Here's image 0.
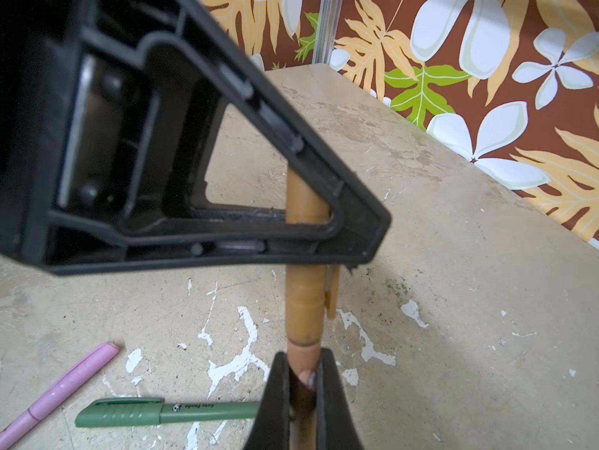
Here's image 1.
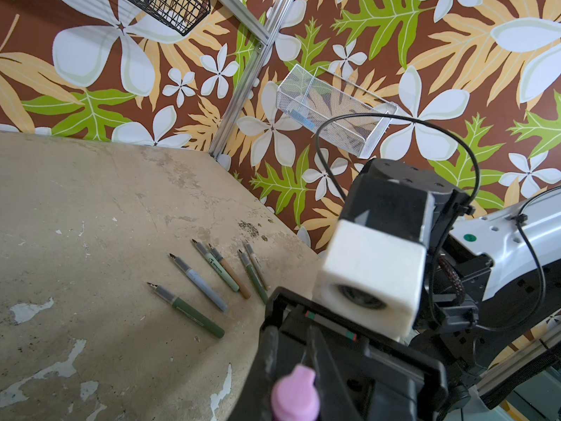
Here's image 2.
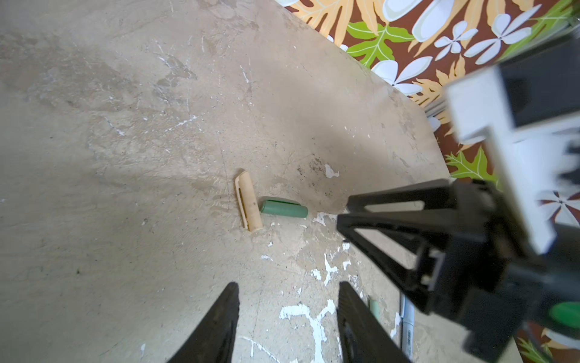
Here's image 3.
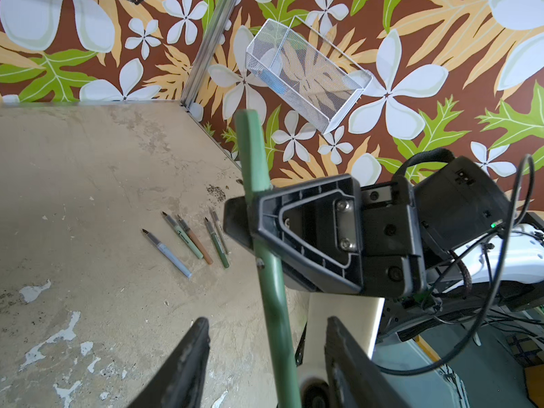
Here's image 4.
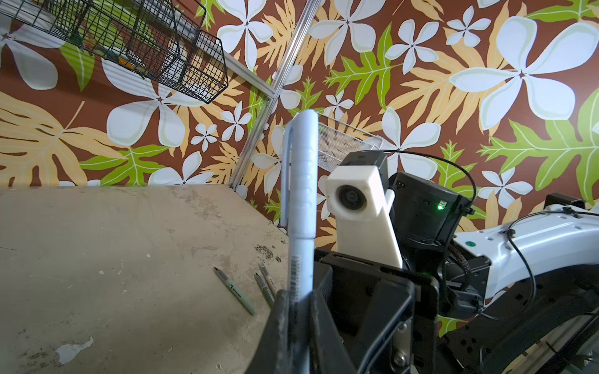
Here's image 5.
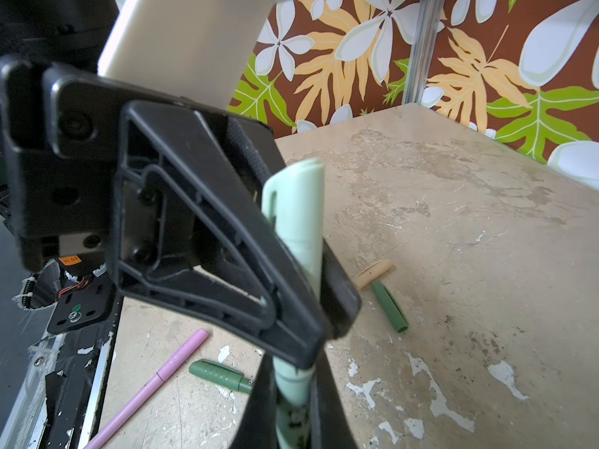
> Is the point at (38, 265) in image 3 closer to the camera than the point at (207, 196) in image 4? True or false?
true
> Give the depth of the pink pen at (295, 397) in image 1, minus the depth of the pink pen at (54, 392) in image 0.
-125 millimetres
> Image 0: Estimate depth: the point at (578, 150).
388 millimetres
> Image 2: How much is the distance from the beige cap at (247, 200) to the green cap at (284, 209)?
42 millimetres
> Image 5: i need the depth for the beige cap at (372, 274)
318 millimetres
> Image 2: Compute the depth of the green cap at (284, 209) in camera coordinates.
221 millimetres
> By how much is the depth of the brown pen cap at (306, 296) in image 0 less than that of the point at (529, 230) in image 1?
146 millimetres
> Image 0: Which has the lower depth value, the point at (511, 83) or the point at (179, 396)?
the point at (179, 396)
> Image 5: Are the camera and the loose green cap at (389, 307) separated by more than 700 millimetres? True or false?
false
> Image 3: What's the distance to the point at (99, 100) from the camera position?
579 millimetres
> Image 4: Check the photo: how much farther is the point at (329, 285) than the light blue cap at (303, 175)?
65 millimetres
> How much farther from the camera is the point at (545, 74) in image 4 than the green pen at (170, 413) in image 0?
311 millimetres
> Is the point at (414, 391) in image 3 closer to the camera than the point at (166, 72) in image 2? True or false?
false
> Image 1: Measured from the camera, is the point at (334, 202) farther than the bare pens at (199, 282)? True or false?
true
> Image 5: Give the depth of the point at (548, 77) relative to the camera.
457 millimetres
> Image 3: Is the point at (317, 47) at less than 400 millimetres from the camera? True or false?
false
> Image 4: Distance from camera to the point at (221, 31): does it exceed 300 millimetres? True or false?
true
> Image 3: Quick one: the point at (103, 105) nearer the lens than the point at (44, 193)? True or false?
false
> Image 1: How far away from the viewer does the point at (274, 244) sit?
598 millimetres
